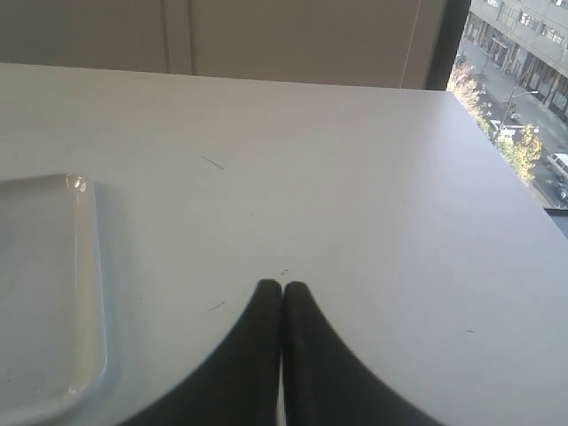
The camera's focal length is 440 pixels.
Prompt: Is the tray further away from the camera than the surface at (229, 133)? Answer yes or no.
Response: No.

